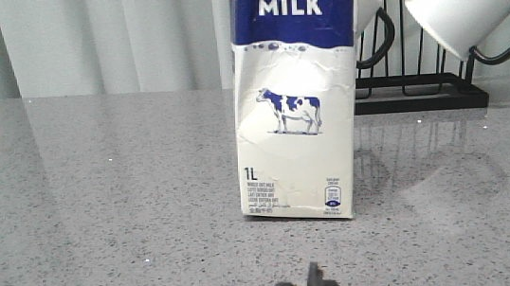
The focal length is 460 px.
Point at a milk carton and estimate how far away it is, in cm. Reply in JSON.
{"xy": [293, 44], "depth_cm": 26.2}
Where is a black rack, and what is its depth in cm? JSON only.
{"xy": [398, 90], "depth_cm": 63.0}
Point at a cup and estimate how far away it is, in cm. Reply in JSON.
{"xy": [459, 24], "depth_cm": 47.2}
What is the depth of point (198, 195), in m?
0.358
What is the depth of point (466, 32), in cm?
47.9
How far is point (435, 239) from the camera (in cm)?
28.5
